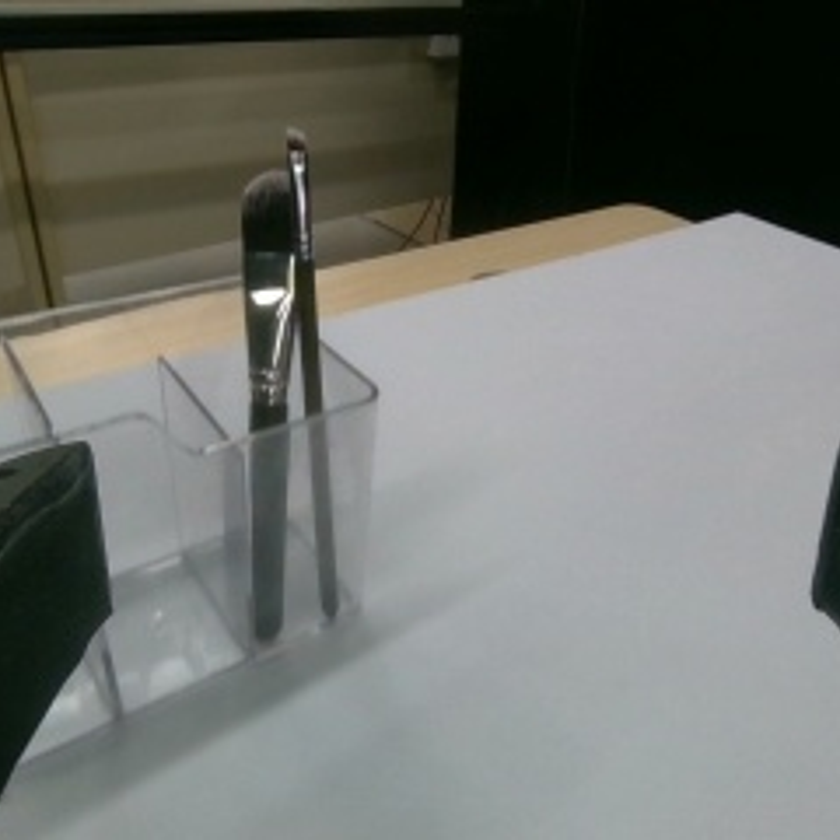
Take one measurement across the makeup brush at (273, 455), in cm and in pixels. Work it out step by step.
Actual span ≈ 13.8 cm
Opposite edges: (266, 173), (278, 631)
Apparent span = sqrt((278 - 266)^2 + (631 - 173)^2) = 458 px
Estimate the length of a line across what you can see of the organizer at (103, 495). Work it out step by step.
Actual span ≈ 11.2 cm
Opposite edges: (68, 309), (143, 704)
Apparent span = sqrt((143 - 68)^2 + (704 - 309)^2) = 402 px
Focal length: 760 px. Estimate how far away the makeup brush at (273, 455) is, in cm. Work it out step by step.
Distance = focal length * actual span / apparent span = 760 * 13.8 / 458 = 22.9 cm
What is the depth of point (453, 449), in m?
0.336
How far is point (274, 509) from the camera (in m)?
0.203
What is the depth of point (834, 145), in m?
1.021
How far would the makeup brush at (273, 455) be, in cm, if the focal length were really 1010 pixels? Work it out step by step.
Distance = focal length * actual span / apparent span = 1010 * 13.8 / 458 = 30.4 cm
